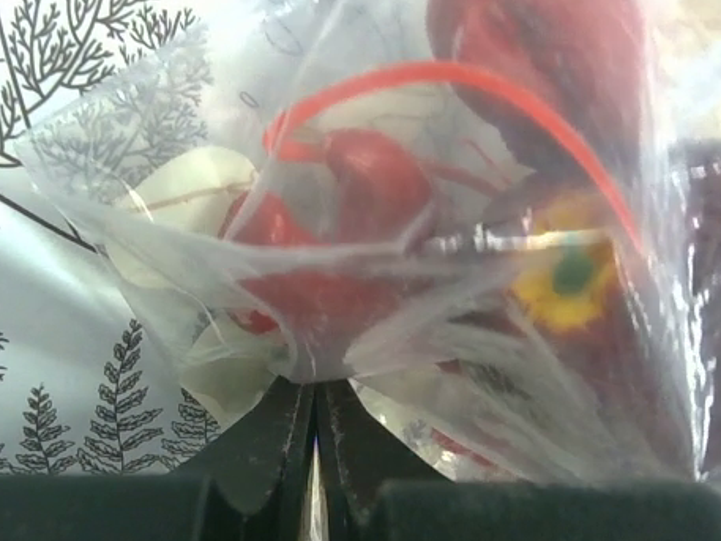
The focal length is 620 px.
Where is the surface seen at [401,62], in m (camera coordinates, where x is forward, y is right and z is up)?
(0.112, 0.007, 0.037)

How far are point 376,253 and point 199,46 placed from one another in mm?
49

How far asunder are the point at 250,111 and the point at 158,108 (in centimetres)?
1.7

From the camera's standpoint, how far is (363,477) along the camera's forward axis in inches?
3.04

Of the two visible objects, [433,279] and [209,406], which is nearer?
[433,279]

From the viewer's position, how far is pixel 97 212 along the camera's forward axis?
0.343 ft

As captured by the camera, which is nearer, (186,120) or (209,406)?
(186,120)

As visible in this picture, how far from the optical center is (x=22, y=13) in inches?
3.58

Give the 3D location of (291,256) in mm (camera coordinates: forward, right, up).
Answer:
(111, -13, 2)

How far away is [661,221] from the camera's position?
100mm

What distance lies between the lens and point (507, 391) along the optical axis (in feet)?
0.378

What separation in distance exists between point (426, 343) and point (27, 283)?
72 millimetres

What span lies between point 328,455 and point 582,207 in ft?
0.180

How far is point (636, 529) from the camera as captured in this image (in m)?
0.032

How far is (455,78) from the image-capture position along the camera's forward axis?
107 millimetres

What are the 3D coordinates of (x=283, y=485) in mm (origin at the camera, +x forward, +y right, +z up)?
(73, -9, -26)

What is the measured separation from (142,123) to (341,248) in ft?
0.135

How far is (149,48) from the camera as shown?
105 millimetres

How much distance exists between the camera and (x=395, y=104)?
10.9 cm

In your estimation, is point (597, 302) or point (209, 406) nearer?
point (597, 302)
